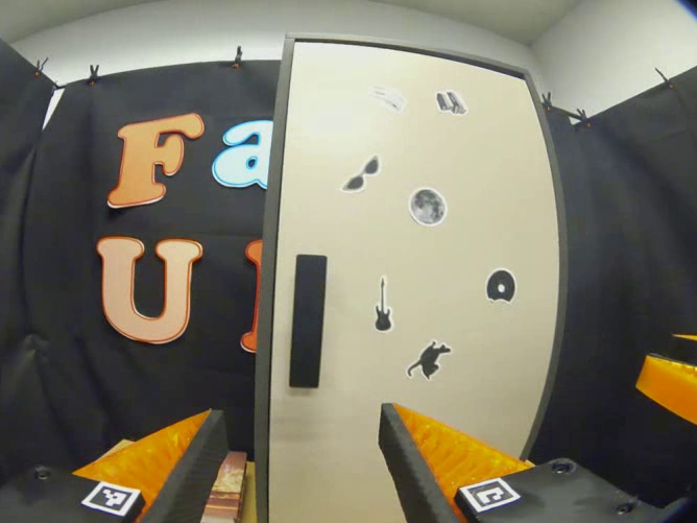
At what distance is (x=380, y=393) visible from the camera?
35.4cm

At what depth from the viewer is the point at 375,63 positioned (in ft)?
1.286

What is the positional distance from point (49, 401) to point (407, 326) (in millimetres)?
1101

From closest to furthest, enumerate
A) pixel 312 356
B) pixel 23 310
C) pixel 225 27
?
pixel 312 356 → pixel 23 310 → pixel 225 27

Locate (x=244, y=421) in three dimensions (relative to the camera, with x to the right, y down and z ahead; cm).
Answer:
(-26.3, 49.0, 76.9)

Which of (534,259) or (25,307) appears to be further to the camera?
(25,307)

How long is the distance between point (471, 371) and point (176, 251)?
0.755m

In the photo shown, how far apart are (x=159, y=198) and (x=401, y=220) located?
0.729m

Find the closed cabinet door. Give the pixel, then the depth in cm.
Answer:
(410, 299), 36.2 cm

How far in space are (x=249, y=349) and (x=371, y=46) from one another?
79.4 centimetres

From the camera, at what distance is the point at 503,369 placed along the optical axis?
0.374m

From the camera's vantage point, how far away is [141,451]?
0.085 m

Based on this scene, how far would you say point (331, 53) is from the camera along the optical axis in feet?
1.273

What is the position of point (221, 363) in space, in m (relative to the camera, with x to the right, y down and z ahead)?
(-0.322, 0.306, 0.785)

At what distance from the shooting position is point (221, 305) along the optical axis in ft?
2.630

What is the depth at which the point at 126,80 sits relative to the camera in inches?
31.23

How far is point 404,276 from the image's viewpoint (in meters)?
0.364

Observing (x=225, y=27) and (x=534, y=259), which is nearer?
(x=534, y=259)
